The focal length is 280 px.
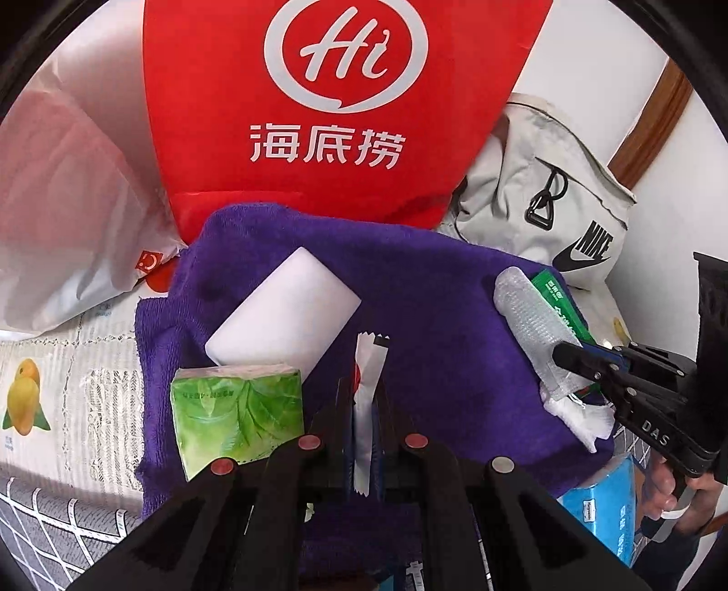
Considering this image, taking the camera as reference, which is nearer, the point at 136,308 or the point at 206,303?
the point at 136,308

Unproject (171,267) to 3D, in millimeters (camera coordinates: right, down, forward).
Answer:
(-146, -38, 180)

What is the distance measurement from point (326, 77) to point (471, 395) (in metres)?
0.223

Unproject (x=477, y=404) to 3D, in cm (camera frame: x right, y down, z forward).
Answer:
(8.6, 6.4, 18.3)

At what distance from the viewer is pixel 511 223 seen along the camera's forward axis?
0.225 m

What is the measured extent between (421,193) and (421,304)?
87 millimetres

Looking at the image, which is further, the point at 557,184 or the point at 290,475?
the point at 557,184

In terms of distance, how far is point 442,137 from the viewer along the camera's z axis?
0.501 feet

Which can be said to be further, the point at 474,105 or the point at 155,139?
the point at 474,105

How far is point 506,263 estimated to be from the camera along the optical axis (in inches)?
9.08

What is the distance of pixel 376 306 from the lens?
0.662ft

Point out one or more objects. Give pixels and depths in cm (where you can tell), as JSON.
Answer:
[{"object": "fruit-print wipe sachet", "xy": [368, 386], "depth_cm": 11.0}, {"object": "purple towel", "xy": [432, 295], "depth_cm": 22.0}, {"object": "red paper bag", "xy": [341, 114], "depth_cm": 13.0}, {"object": "blue tissue pack", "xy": [605, 504]}, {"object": "green tissue pack", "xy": [237, 418], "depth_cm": 9.4}, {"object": "white sponge block", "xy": [282, 313], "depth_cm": 13.7}]

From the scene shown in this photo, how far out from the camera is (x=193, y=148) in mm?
125

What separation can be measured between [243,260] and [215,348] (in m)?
0.077

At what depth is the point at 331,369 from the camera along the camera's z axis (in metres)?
0.168

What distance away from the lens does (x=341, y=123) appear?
0.445 ft

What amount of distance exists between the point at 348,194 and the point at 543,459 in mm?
254

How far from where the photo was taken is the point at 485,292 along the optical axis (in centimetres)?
23.2
